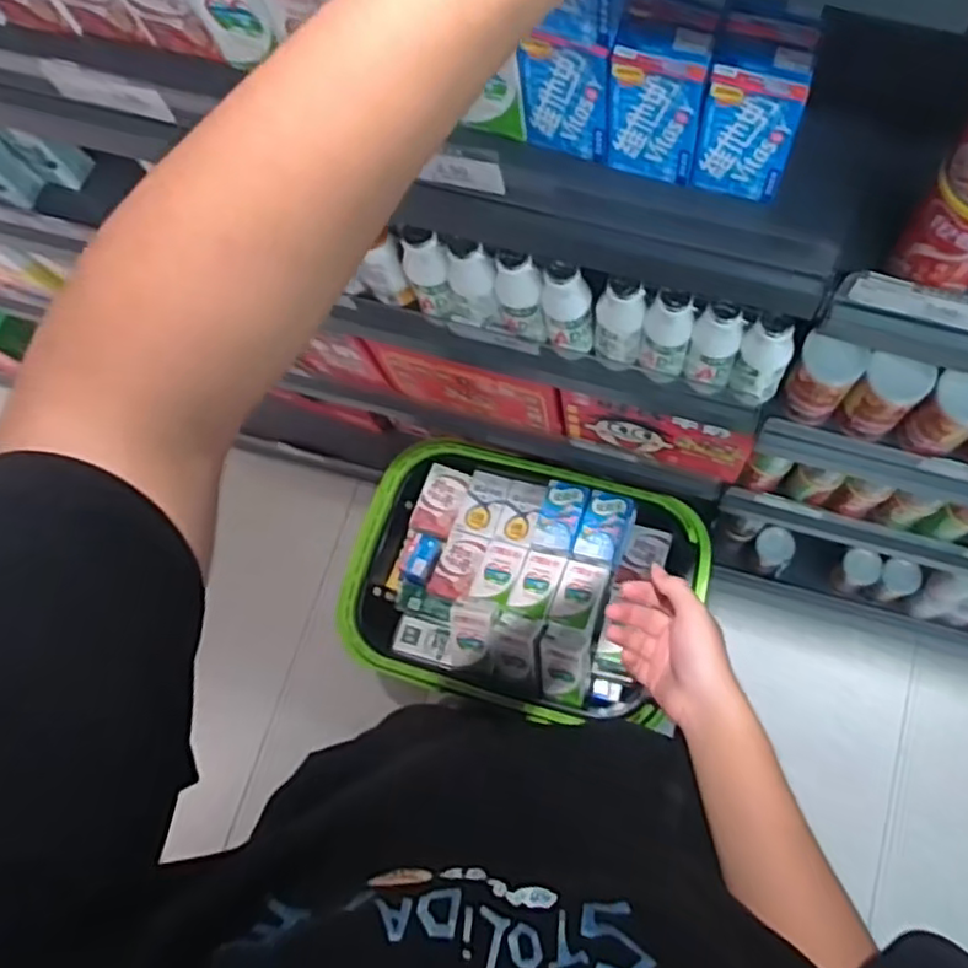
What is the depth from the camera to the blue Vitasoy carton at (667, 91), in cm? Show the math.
Edges: (669, 0), (636, 175)
Real span across the line of sight ≈ 12.8 cm
Span in the image = √((669 - 636)² + (175 - 0)²) = 178 px
Focal length ≈ 770 px
Depth = focal length · real span / span in the image = 770 · 12.8 / 178 = 55.4 cm
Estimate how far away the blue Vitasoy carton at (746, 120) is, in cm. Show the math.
Edges: (773, 20), (736, 197)
Real span across the line of sight ≈ 12.9 cm
Span in the image = √((773 - 736)² + (197 - 20)²) = 181 px
Depth = focal length · real span / span in the image = 770 · 12.9 / 181 = 54.9 cm
